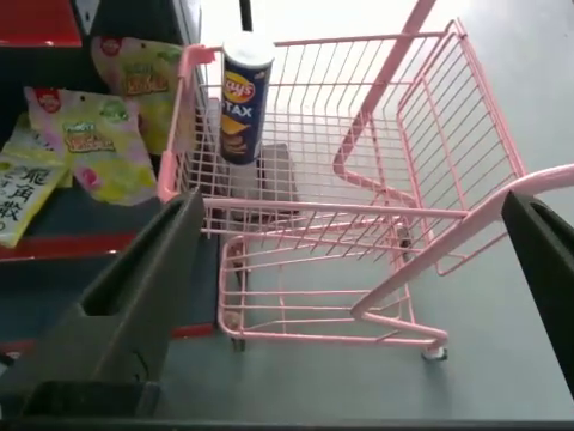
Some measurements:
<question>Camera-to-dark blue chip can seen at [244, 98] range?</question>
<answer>From the lens, the dark blue chip can seen at [244, 98] is about 21.7 inches away.</answer>
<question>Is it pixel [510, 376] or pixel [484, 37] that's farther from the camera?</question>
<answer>Comparing pixel [484, 37] and pixel [510, 376], the more distant object is pixel [484, 37].</answer>
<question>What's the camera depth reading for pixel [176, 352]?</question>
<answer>Seen from the camera, pixel [176, 352] lies at a depth of 43.7 inches.</answer>
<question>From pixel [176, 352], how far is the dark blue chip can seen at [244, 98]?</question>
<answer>The straight-line distance between pixel [176, 352] and the dark blue chip can seen at [244, 98] is 32.1 inches.</answer>
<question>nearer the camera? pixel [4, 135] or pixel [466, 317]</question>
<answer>Pixel [4, 135] and pixel [466, 317] differ in depth, and the closer of them is pixel [4, 135].</answer>
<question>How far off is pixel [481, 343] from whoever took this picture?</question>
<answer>Pixel [481, 343] appears at a camera distance of 45.4 inches.</answer>
